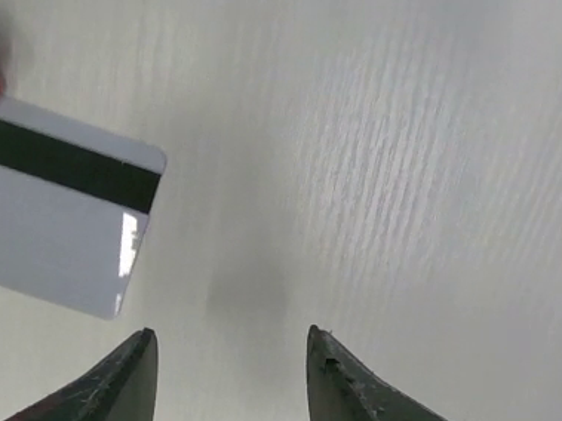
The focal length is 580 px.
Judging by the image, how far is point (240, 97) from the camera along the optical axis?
158 mm

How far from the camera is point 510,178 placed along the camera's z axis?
17.0 cm

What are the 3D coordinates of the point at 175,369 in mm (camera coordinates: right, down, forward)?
(-33, 50, 178)

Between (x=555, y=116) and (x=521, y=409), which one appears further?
(x=521, y=409)

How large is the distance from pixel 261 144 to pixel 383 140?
3.4cm

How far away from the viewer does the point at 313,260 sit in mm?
172

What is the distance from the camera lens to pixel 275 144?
162 mm

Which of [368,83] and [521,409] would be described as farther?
[521,409]

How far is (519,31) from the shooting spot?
0.524 feet

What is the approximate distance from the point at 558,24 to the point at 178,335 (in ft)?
0.45

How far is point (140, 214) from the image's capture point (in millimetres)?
164

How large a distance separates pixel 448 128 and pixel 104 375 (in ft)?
0.37

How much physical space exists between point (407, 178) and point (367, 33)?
0.04 m

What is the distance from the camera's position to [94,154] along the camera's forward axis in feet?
0.52

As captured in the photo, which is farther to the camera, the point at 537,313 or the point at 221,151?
the point at 537,313

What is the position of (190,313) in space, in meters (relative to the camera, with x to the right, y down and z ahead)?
(-0.027, 0.031, 0.173)

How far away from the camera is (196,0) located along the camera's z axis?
0.15 metres

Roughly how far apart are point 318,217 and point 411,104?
0.130 ft

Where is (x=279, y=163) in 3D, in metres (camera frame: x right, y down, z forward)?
(-0.001, -0.013, 0.164)

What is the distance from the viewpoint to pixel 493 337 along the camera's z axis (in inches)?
7.19

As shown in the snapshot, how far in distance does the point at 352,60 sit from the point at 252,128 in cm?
3.2
